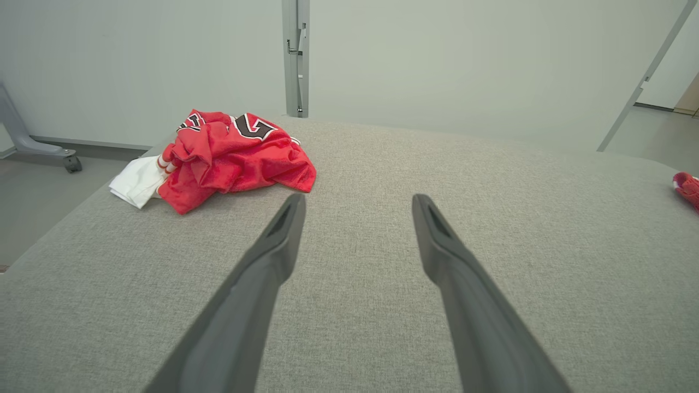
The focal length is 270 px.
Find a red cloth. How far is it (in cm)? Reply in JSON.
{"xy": [229, 156], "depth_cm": 28.1}
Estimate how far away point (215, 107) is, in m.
0.781
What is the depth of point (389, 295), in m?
0.221
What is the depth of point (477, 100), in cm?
73.8
